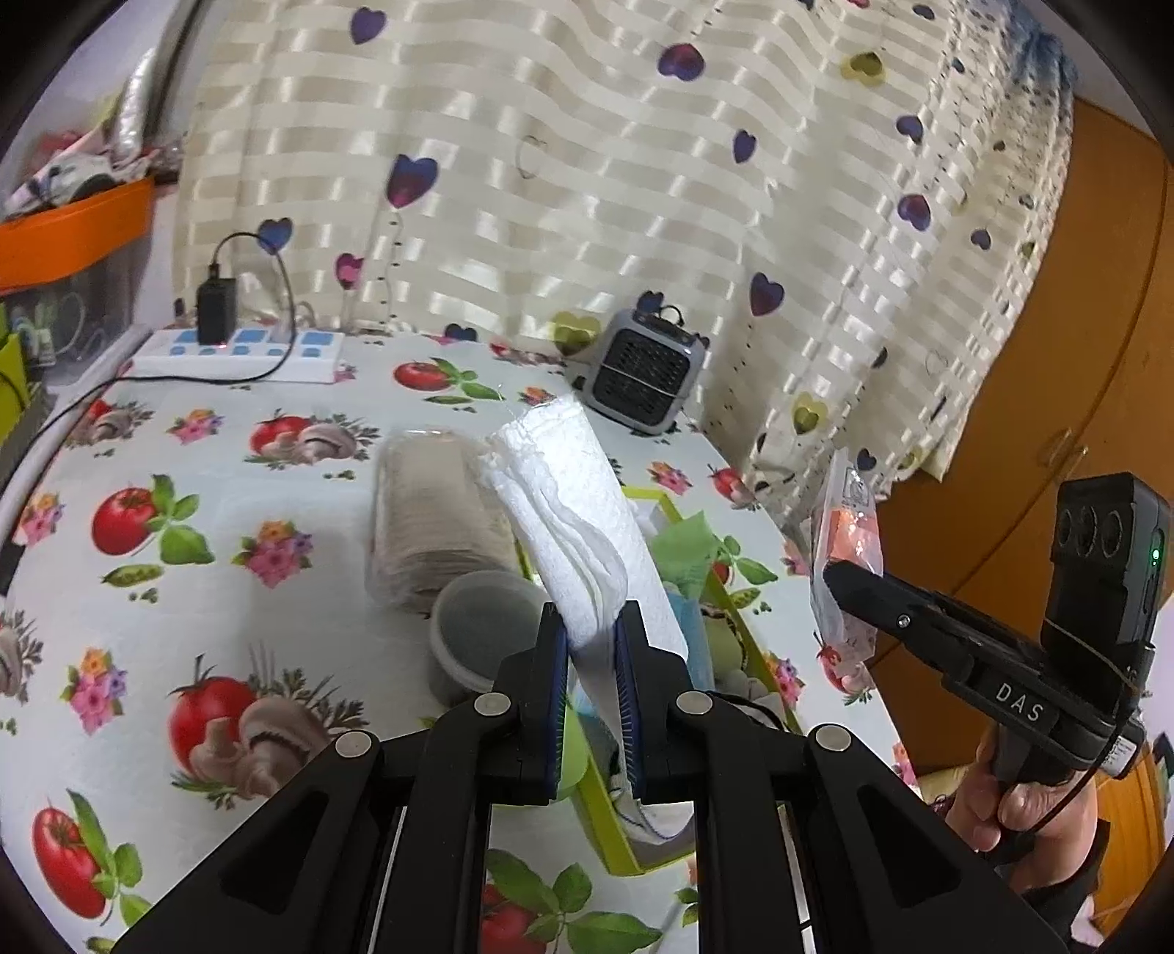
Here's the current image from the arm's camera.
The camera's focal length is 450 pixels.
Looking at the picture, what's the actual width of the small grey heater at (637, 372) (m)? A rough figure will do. From the image, the width of the small grey heater at (637, 372) is estimated at 0.13 m.
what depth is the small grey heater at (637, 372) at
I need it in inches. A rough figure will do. In this image, the depth of the small grey heater at (637, 372) is roughly 20 in.
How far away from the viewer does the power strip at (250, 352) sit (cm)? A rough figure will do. The power strip at (250, 352) appears at a camera distance of 35 cm.
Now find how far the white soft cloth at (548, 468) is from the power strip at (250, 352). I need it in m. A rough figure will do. The real-world distance between the power strip at (250, 352) and the white soft cloth at (548, 468) is approximately 0.44 m.
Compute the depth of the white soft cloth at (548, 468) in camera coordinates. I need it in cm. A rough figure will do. In this image, the depth of the white soft cloth at (548, 468) is roughly 11 cm.
